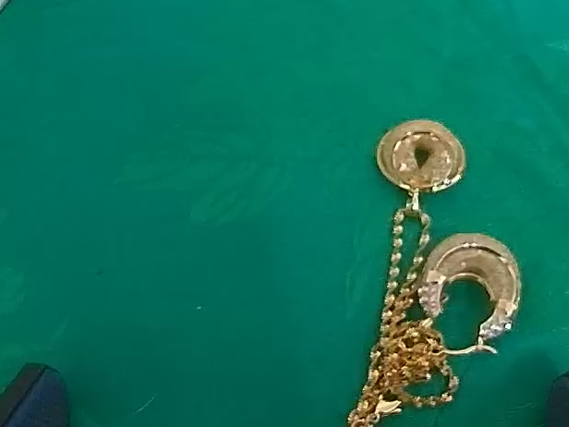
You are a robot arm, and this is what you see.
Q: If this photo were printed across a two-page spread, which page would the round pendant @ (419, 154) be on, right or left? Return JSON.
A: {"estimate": "right"}
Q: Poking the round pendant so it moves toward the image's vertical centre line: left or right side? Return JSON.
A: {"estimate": "right"}
